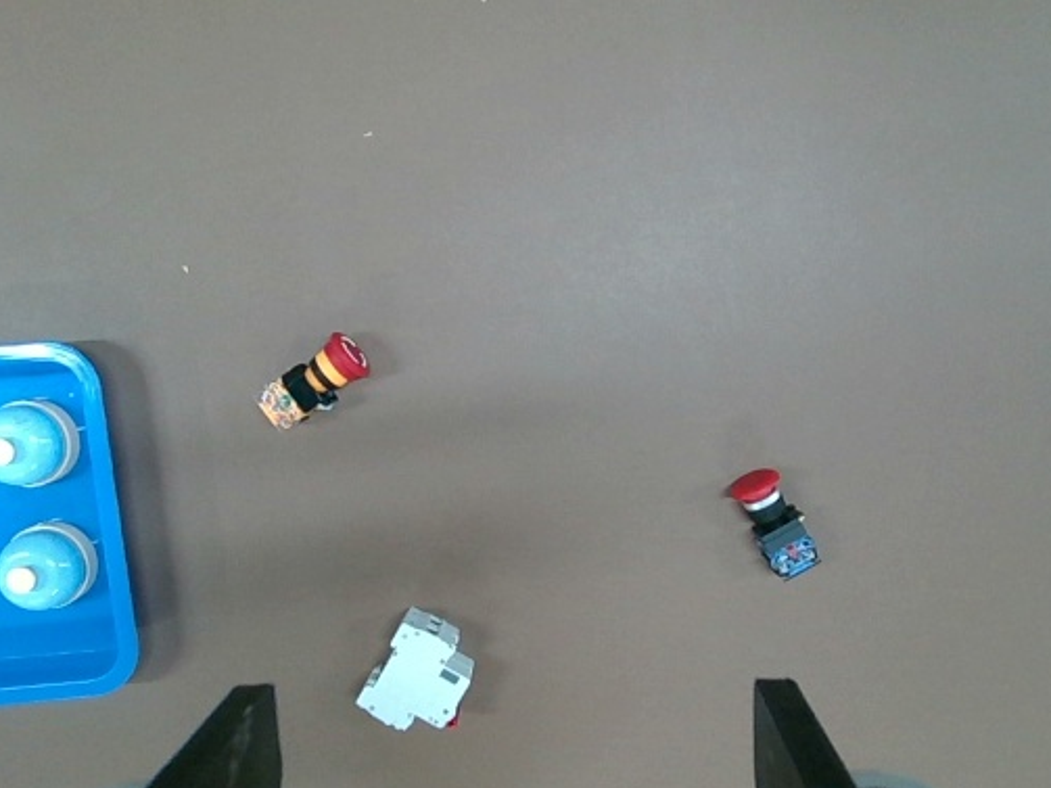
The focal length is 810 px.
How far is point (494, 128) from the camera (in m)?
0.59
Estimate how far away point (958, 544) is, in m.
0.63
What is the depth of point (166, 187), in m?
0.59
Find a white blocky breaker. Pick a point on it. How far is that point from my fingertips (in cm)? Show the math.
Where the fingertips would meet: pixel (515, 696), depth ~ 16.4 cm
White blocky breaker: pixel (423, 682), depth ~ 59.6 cm
Forward = object depth - fingertip depth = 59.6 - 16.4 = 43.2 cm
Right of the fingertips ~ -9.7 cm
Down from the fingertips ~ 14.7 cm
Total distance = sqrt(forward**2 + right**2 + down**2) = sqrt(43.2**2 + (-9.7)**2 + 14.7**2) = 46.7 cm
